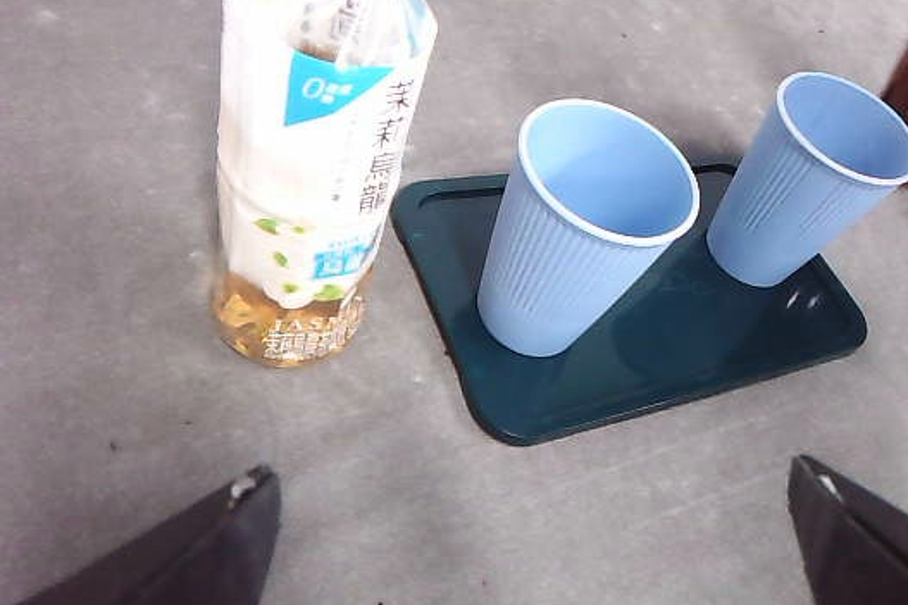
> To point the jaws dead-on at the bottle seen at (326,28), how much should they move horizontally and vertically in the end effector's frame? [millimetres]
61 millimetres to the left, 64 millimetres up
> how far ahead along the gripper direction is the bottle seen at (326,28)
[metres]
0.133 metres
